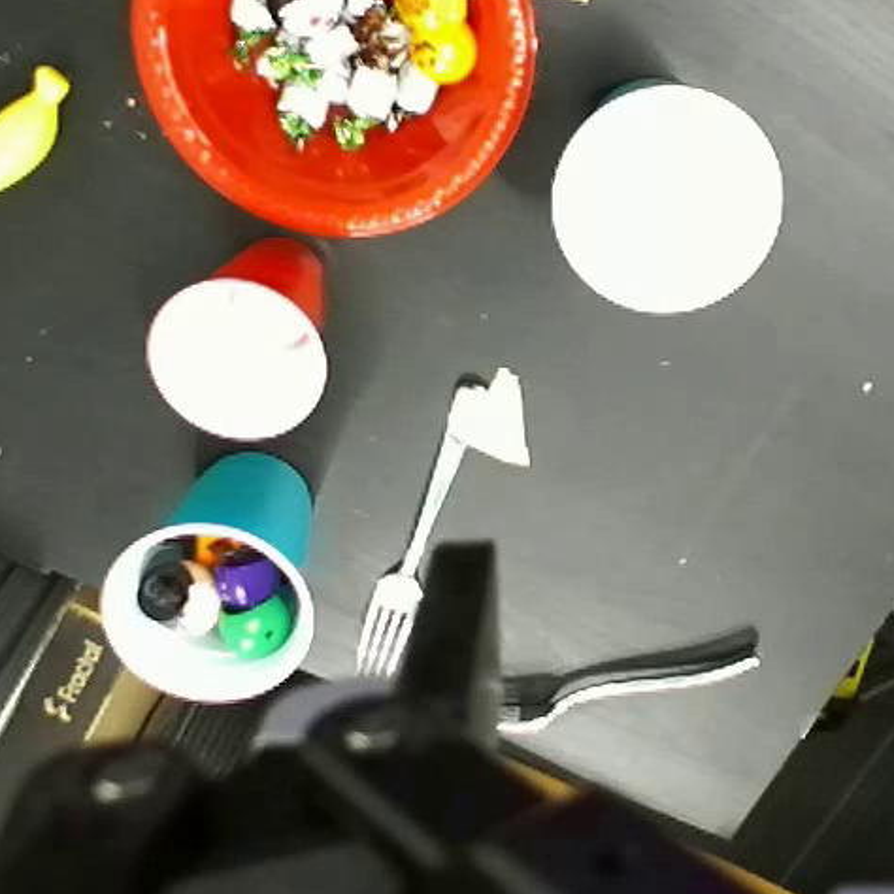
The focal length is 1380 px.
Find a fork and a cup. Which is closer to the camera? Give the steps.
Fork: at (381, 595), depth: about 79.3 cm
Cup: at (231, 349), depth: about 63.9 cm
Depths: 63.9 < 79.3
Closer: cup
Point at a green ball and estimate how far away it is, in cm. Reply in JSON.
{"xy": [257, 627], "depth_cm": 68.7}
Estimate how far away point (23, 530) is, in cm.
76.7
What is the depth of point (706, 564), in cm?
80.1
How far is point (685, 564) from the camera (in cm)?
80.0
